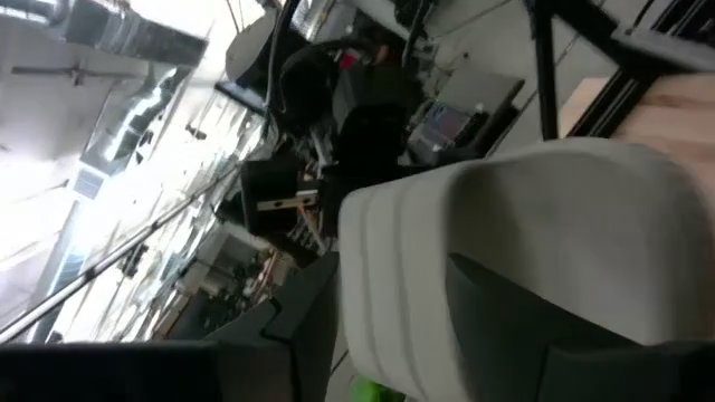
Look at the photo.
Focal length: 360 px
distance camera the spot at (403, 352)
13.8 cm.
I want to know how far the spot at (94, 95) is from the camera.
315.0 cm.
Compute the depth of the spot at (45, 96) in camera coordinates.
270.7 cm.
